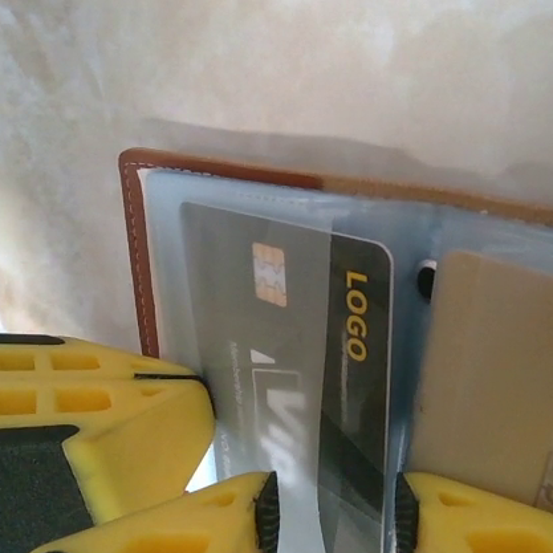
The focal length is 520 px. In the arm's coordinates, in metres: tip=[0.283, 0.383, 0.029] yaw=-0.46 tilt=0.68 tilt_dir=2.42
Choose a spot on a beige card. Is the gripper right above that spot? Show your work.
Beige card: at (548, 375)
Spot straight below the gripper: (352, 486)
Gap right in the image ≈ 0.031 m
Gap up in the image ≈ 0.030 m
Image right, in the arm's axes = (cos(yaw), sin(yaw)) = (cos(-0.46), sin(-0.46)) = (0.896, -0.444)
Image up, in the arm's axes = (-sin(yaw), cos(yaw)) = (0.444, 0.896)
Move = gap right × image right + gap up × image up = 0.031 × (0.896, -0.444) + 0.030 × (0.444, 0.896) = (0.041, 0.013) m
New position = tip + move = (0.283, 0.383) + (0.041, 0.013) = (0.324, 0.396) m
Length of the move = √(0.041² + 0.013²) = 0.043 m
Lined up (within 0.02 m)? 0.043 ≥ 0.02, so no
